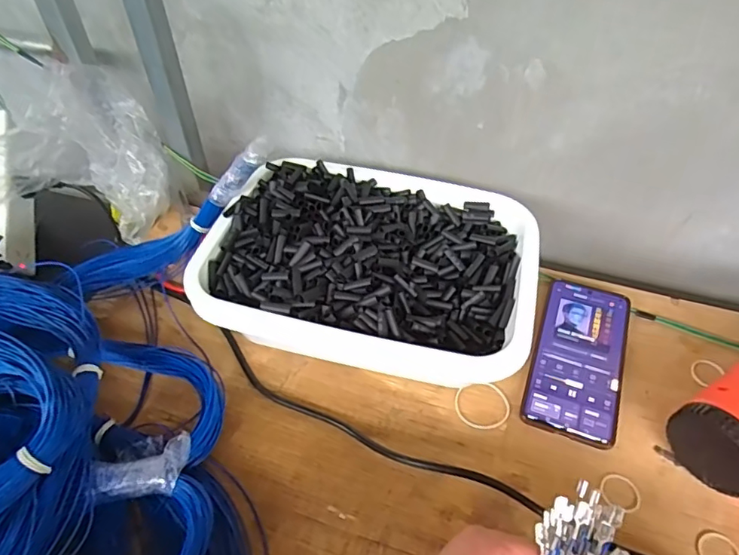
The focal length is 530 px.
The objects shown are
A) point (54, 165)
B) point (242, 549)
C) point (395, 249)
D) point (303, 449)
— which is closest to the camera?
point (242, 549)

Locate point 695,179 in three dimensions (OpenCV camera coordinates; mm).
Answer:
(317, -96, 516)

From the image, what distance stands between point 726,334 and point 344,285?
37.5 cm

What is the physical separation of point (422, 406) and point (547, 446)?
10.7cm

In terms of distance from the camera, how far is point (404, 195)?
543 mm

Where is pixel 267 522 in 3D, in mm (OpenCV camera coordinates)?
(-78, 186, 409)

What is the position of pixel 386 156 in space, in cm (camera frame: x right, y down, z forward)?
(1.9, -14.0, 61.4)

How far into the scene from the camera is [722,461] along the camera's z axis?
1.280ft

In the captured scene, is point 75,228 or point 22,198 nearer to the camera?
point 22,198

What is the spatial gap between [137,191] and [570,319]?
46.3cm

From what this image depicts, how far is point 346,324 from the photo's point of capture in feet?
1.436

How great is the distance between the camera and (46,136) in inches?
23.12

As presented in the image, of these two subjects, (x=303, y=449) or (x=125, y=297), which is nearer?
(x=303, y=449)

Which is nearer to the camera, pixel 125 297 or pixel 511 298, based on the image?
pixel 511 298

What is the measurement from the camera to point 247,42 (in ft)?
1.869

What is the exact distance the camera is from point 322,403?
0.471 meters

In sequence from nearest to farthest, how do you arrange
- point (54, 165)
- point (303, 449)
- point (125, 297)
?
1. point (303, 449)
2. point (125, 297)
3. point (54, 165)

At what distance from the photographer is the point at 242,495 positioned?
42.2 centimetres

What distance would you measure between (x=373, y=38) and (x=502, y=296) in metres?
0.280

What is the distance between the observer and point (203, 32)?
22.68 inches

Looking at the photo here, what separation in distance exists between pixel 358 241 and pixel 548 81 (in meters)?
0.233

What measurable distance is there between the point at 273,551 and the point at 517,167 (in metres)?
0.427

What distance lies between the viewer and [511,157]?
561 millimetres
